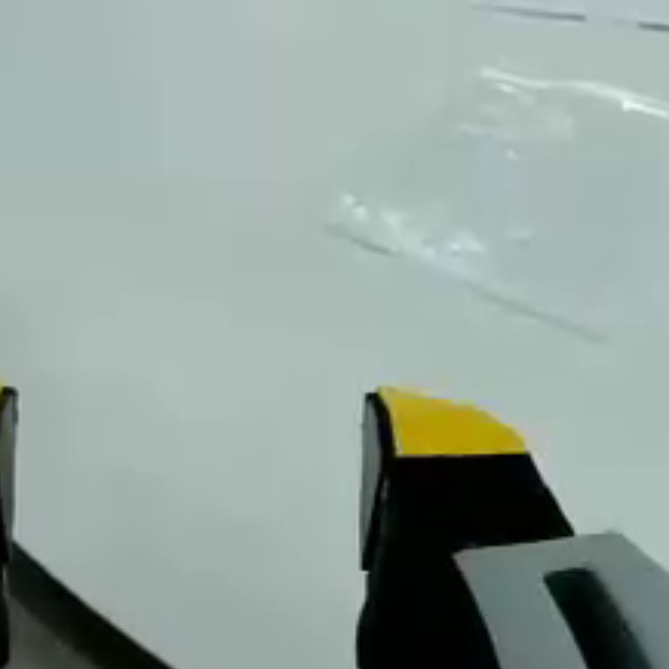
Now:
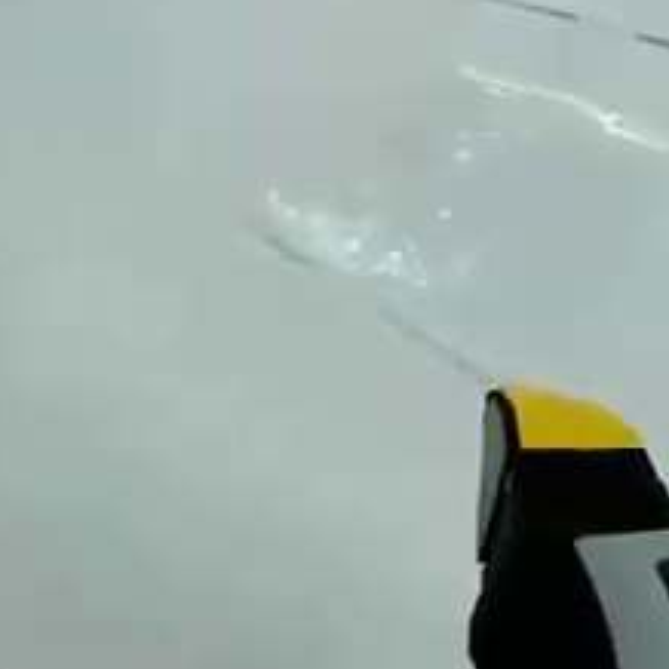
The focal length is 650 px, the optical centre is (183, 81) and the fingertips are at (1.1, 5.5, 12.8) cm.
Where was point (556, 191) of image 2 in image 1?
[590, 167]
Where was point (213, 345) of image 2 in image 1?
[317, 331]
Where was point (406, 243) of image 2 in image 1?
[466, 227]
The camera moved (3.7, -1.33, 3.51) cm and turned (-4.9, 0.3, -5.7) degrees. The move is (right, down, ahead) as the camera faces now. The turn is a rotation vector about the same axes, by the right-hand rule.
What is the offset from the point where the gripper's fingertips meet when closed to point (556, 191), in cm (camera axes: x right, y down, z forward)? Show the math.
Same point in image 1: (590, 167)
Lens distortion: too large to triangulate
Estimated depth ≈ 30.5 cm
Right of the camera ≈ 20.1 cm
Down from the camera ≈ 5.9 cm
Offset = (right, down, depth) − fingertips = (20.1, 5.9, 30.5) − (1.1, 5.5, 12.8) = (19.0, 0.4, 17.7) cm
Between the fingers? no
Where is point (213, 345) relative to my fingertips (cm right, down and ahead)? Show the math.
Same point in image 1: (317, 331)
Lens distortion: too large to triangulate
Estimated depth ≈ 25.7 cm
Right of the camera ≈ 1.3 cm
Down from the camera ≈ 11.1 cm
Offset = (right, down, depth) − fingertips = (1.3, 11.1, 25.7) − (1.1, 5.5, 12.8) = (0.2, 5.6, 12.9) cm
Between the fingers? no
